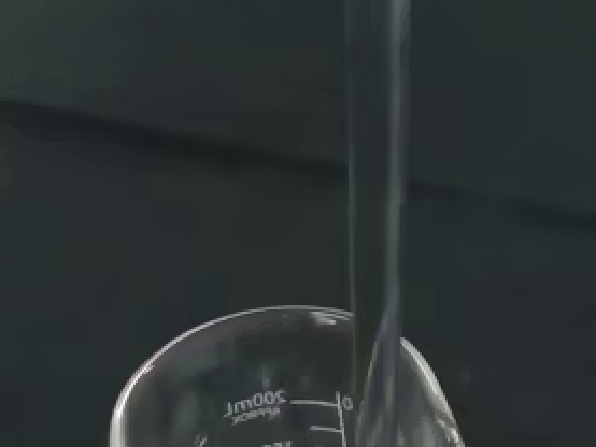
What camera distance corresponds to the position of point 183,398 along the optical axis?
0.936 feet

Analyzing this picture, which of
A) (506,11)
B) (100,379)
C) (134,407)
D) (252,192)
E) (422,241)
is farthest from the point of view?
(506,11)

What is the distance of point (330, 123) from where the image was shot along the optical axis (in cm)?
52.8

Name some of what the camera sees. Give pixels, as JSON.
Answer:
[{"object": "glass rod", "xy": [377, 203]}]

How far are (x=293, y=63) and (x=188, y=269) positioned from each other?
141mm

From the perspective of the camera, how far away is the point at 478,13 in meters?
0.584

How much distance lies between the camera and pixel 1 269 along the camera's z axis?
47.3 cm

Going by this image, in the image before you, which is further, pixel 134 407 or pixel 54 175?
pixel 54 175

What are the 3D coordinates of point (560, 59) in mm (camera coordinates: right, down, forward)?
(105, -66, 546)

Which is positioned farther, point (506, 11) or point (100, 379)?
point (506, 11)

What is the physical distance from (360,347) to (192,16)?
35.4cm

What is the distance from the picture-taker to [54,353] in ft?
1.417

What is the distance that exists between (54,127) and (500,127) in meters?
0.182

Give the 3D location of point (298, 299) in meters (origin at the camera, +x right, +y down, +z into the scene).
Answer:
(0.000, 0.026, 0.443)

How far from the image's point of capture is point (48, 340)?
1.438 ft

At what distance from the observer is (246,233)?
476mm

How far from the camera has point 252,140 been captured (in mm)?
524

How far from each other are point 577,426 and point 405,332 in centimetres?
6.5
